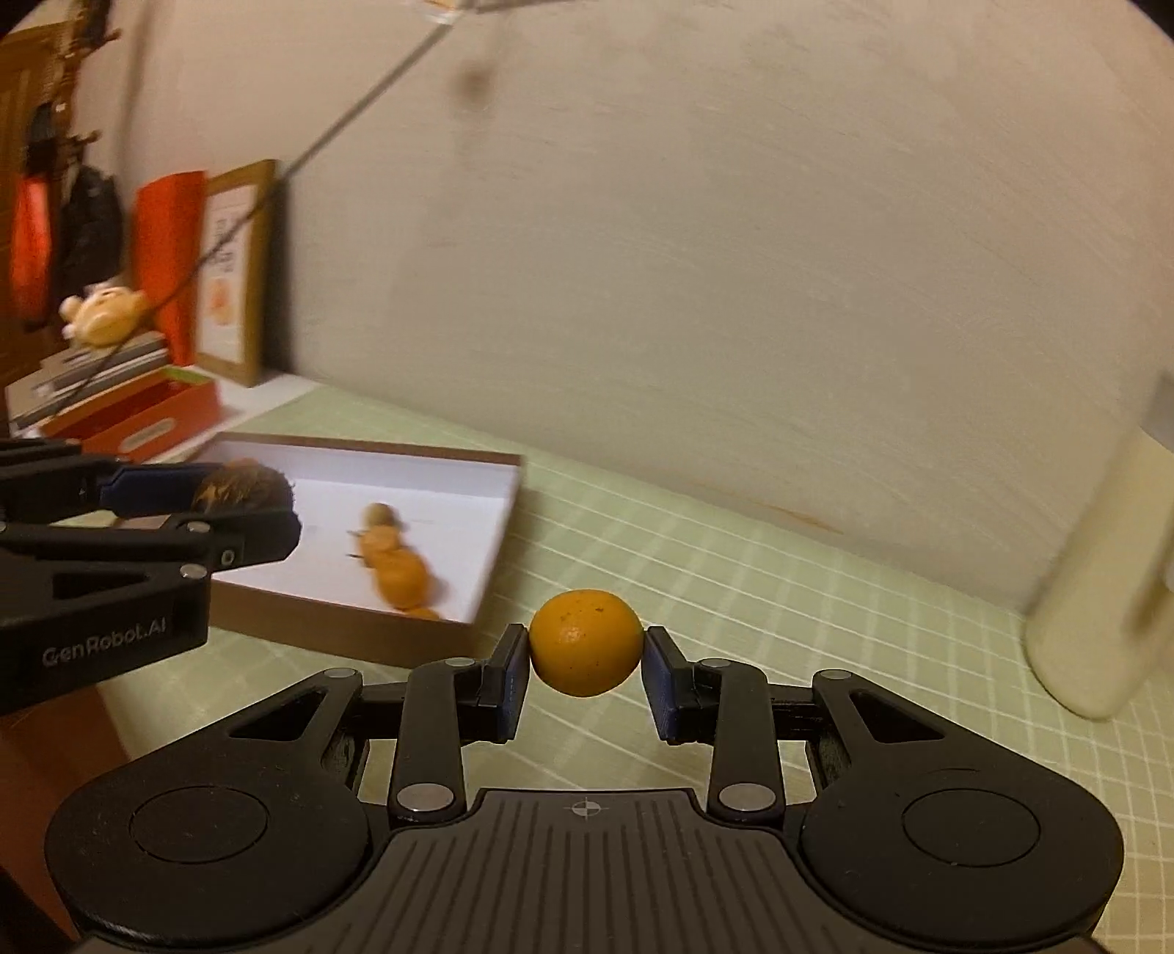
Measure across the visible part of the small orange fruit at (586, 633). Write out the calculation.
Actual size ≈ 2.8 cm
Endpoints: (586, 590), (586, 696)
Size in pixels = 696 − 590 = 106 px
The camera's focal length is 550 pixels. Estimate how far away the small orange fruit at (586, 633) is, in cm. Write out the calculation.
Depth = focal length × actual size ÷ size in pixels = 550 × 2.8 ÷ 106 = 14.5 cm
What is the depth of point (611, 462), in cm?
57.7
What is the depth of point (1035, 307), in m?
0.312
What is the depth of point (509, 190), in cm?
49.2
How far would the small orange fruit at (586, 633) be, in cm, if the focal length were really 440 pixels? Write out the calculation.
Depth = focal length × actual size ÷ size in pixels = 440 × 2.8 ÷ 106 = 11.6 cm
